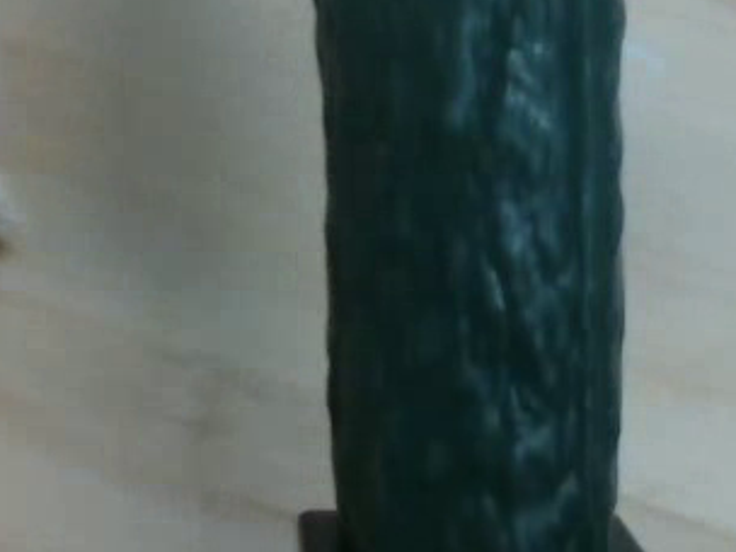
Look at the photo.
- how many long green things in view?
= Just one
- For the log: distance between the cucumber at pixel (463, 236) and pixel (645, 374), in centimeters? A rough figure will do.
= 15
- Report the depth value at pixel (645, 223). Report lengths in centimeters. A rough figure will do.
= 29
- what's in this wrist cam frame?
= A close, blurry view of a long dark green ridged object that looks like a cucumber, over a pale surface with faint tan streaks.
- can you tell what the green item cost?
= No, its price can't be told from the photo.
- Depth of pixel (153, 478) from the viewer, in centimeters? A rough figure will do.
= 28
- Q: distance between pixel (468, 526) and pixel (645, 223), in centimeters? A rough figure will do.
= 15
